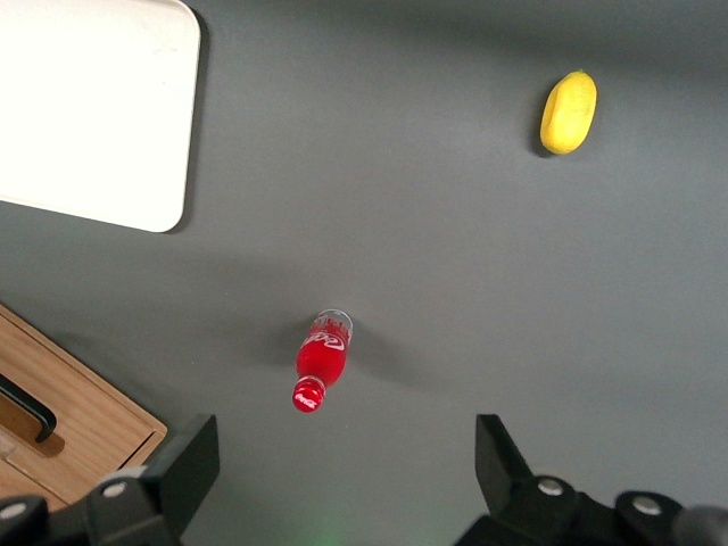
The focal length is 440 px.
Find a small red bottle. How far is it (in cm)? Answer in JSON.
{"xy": [322, 355], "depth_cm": 46.1}
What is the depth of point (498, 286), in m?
0.566
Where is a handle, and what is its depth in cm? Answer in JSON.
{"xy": [47, 418], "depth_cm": 48.1}
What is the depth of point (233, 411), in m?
0.625
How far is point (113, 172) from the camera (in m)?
0.545
